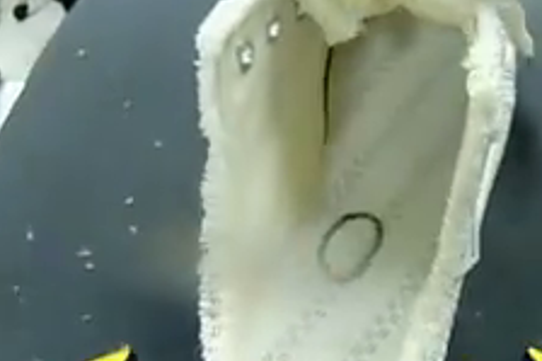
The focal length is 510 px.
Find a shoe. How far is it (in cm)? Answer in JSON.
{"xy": [356, 78], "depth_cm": 24.4}
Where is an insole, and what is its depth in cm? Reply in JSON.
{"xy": [327, 308], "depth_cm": 19.1}
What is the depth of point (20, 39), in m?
1.372
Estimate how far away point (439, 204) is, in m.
0.212
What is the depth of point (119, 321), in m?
0.203
